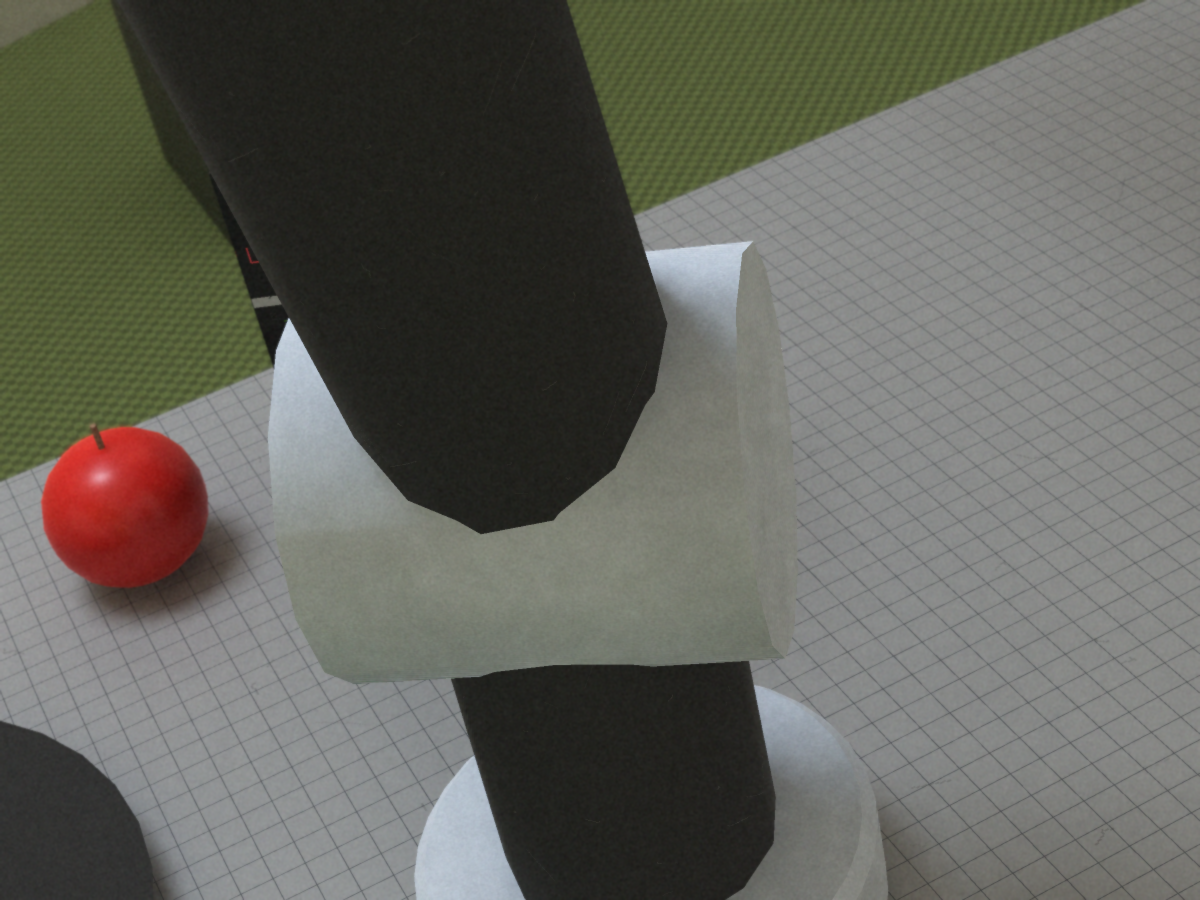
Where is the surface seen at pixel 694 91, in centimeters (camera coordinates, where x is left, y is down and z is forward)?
(-10.9, -41.4, 253.9)

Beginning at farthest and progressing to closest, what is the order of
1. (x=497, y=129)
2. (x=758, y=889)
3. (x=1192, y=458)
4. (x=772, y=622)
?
(x=1192, y=458) > (x=758, y=889) > (x=772, y=622) > (x=497, y=129)

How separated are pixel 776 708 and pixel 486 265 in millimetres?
265

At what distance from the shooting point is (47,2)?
9.968 ft

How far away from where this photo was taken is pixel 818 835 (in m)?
0.62

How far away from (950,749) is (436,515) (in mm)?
240

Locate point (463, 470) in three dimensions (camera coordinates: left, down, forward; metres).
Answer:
(0.030, 0.005, 0.485)

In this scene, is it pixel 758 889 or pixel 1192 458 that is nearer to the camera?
pixel 758 889

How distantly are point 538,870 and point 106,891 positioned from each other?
0.16 meters

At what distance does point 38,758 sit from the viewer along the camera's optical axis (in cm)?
73.3

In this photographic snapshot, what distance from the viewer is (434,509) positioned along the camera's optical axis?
0.51 m

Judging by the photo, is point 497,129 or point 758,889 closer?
point 497,129

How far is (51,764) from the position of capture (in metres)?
0.73

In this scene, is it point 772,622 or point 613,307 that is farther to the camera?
point 772,622

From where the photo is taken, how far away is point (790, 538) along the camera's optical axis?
57.1 centimetres

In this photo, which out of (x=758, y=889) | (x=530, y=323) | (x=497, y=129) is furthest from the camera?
(x=758, y=889)

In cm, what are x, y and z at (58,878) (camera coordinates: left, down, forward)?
(17.0, 13.5, 69.3)

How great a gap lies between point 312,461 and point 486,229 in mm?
109

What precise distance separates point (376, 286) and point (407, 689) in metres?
0.34

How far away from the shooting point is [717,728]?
573 mm

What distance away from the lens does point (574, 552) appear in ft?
1.66

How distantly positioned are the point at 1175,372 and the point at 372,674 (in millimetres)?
386

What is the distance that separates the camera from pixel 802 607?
0.75m
